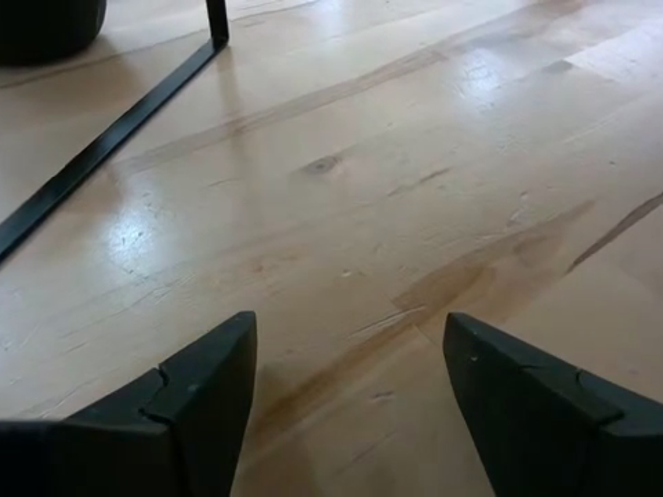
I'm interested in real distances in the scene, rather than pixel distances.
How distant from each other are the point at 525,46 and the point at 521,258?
16.4cm

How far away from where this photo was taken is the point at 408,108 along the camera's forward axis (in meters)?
0.20

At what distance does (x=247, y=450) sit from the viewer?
96 mm

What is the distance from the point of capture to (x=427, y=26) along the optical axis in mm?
262

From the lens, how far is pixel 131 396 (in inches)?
2.49

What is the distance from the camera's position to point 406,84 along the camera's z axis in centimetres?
21.3

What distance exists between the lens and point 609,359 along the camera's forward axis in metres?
0.11

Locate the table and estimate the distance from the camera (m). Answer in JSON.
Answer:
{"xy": [322, 207], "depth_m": 0.152}

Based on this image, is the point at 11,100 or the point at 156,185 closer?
the point at 156,185

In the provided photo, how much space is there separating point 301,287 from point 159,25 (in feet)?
0.71

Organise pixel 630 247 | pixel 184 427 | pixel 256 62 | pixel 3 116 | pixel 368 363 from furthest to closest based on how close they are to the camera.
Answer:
pixel 256 62, pixel 3 116, pixel 630 247, pixel 368 363, pixel 184 427

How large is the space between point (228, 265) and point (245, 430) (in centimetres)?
5.0

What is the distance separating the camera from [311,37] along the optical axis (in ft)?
0.82

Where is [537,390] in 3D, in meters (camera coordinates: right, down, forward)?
(0.032, 0.022, 0.071)

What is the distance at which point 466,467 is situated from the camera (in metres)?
0.10

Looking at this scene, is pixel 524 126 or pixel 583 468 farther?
pixel 524 126

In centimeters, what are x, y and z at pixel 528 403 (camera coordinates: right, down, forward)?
(3.2, 2.5, 7.4)

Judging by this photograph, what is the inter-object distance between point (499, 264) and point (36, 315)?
133 mm
